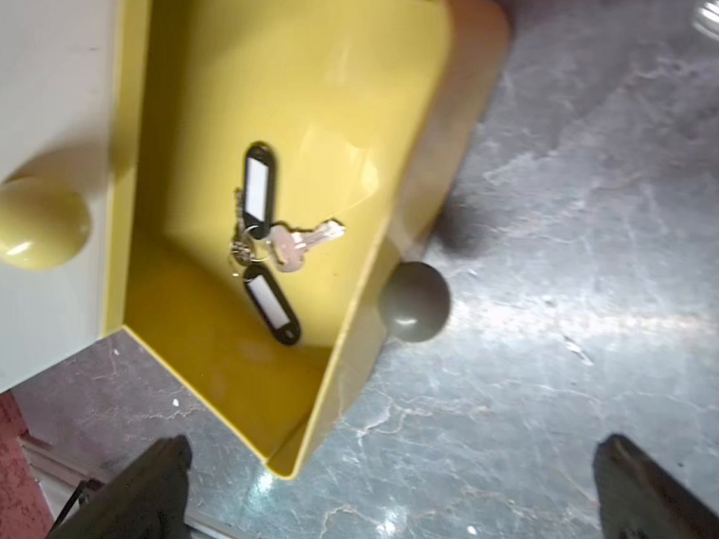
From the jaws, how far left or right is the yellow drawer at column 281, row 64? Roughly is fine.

About 5 cm to the left.

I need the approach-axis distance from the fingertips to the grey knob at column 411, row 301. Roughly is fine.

It's 6 cm.

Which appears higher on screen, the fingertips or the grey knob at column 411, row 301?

The grey knob at column 411, row 301 is higher in the camera image.

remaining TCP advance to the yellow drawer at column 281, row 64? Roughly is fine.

15 cm along the approach axis.

